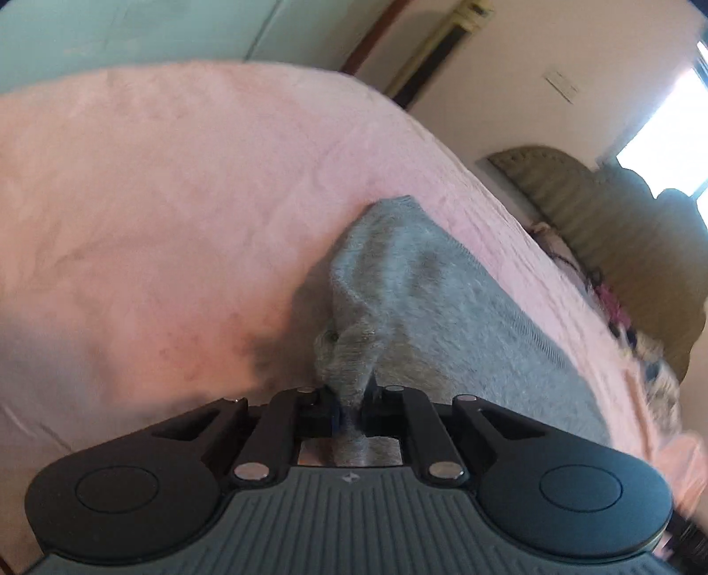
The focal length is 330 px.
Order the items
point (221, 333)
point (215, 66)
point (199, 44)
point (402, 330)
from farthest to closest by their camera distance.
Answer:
point (199, 44) > point (215, 66) > point (402, 330) > point (221, 333)

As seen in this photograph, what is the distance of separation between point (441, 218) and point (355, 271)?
8.93 inches

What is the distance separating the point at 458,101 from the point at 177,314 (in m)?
1.46

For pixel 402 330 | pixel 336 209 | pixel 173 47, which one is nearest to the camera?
pixel 402 330

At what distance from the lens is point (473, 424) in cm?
7.7

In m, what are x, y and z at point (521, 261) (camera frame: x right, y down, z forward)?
(0.290, -0.054, 0.497)

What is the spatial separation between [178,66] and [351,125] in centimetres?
23.5

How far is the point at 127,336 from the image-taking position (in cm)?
11.1

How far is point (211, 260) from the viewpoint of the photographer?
157mm

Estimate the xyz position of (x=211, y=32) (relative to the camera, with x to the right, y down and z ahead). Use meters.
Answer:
(-0.292, -0.558, 0.491)

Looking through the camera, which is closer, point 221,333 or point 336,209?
point 221,333

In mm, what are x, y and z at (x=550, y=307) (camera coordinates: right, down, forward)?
(326, 22, 462)

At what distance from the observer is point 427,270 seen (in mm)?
237

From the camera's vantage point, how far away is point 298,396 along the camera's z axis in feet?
0.32

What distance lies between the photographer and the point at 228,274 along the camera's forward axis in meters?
0.16

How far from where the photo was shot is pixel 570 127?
1066 mm

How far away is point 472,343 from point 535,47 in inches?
57.99

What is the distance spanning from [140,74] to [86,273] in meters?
0.24

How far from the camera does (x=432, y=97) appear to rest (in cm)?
121.7

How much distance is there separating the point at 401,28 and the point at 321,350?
5.074 feet

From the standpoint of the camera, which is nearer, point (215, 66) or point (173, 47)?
point (215, 66)

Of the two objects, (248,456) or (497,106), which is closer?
(248,456)

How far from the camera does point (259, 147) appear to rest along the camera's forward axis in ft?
0.80
